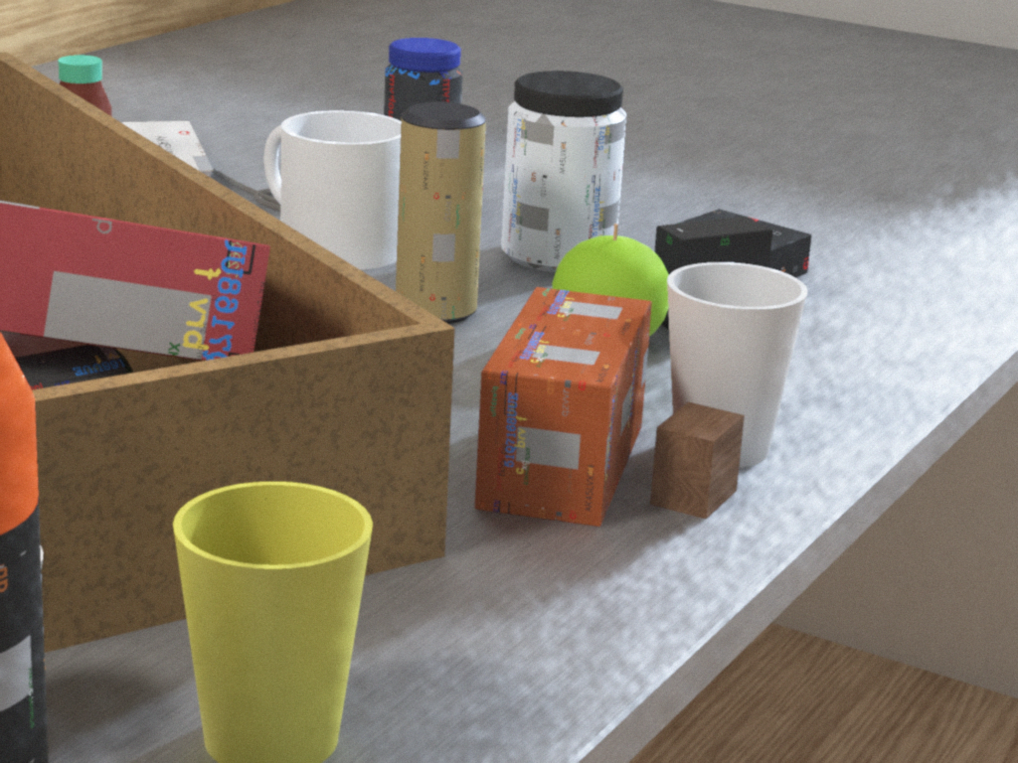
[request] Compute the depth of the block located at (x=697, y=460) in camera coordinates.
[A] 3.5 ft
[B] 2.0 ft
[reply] A
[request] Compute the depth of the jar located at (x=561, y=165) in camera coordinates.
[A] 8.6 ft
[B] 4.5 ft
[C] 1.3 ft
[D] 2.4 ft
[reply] B
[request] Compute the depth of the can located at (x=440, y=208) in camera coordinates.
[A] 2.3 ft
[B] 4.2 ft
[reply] B
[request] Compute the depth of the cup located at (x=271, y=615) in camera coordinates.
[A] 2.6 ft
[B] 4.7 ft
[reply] A
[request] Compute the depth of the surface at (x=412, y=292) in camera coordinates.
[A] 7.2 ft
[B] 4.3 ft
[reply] B
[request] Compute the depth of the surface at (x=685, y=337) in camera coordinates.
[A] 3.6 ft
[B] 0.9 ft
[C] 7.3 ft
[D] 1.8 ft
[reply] A
